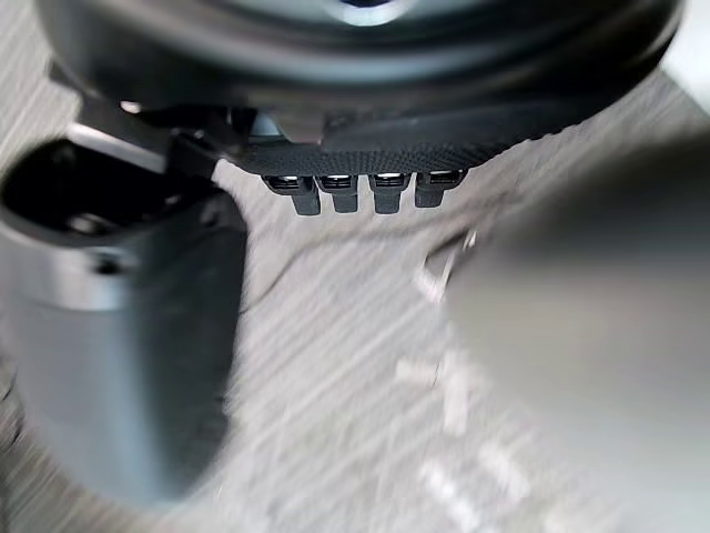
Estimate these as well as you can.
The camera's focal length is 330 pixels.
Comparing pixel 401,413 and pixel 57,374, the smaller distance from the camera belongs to pixel 57,374.
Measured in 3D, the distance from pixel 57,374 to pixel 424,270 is 575 millimeters.
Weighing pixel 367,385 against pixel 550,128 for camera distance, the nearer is pixel 550,128.
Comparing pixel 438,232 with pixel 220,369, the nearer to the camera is pixel 220,369.
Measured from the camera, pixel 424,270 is 609 millimeters away.
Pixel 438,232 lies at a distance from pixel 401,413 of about 354 millimeters.
